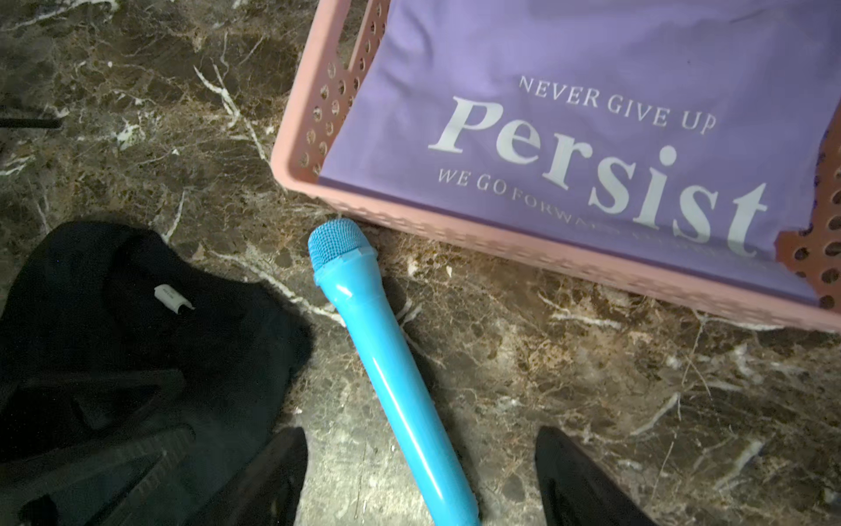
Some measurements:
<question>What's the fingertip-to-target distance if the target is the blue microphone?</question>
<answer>13 cm, roughly.</answer>
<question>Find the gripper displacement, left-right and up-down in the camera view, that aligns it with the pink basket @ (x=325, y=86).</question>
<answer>Shift 6 cm to the left and 10 cm up.</answer>
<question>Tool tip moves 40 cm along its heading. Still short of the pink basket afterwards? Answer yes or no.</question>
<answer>no</answer>
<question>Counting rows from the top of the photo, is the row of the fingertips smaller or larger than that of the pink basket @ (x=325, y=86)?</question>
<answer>The row number is larger for the fingertips.</answer>
